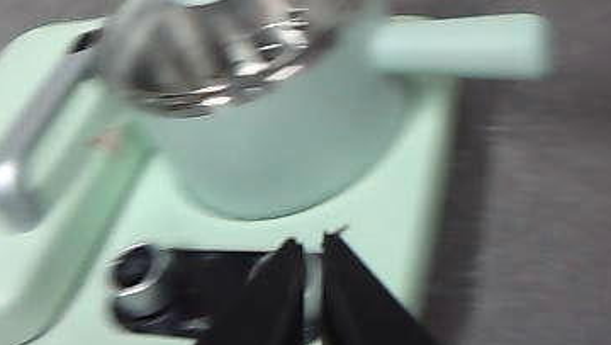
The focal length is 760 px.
The left/right displacement of the chrome handle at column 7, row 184 relative to the tool tip is 15.8 cm left.
The chrome handle has a depth from the camera of 40.2 cm.
